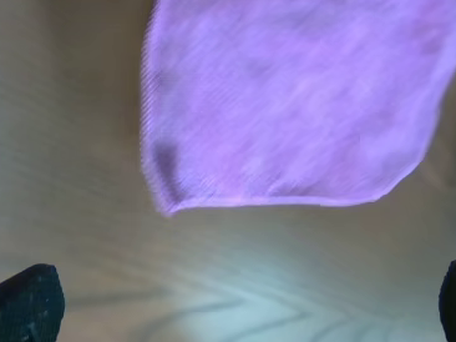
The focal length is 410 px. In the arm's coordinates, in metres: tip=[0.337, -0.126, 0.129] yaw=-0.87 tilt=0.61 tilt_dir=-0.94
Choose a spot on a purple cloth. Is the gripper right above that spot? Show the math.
Purple cloth: pixel (322, 5)
Going straight down, the gripper lands at: (79, 95)
Error right in the image: about 0.154 m
Error up in the image: about 0.027 m
Image right, in the arm's axes = (cos(yaw), sin(yaw)) = (cos(-0.87), sin(-0.87)) = (0.645, -0.764)
Image up, in the arm's axes = (-sin(yaw), cos(yaw)) = (0.764, 0.645)
Move = error right * image right + error up * image up = 0.154 * (0.645, -0.764) + 0.027 * (0.764, 0.645) = (0.120, -0.100) m
New position = tip + move = (0.337, -0.126) + (0.120, -0.100) = (0.457, -0.226) m
Length of the move = sqrt(0.120^2 + (-0.100)^2) = 0.156 m
Lined up (within 0.02 m)? 0.156 >= 0.02, so no
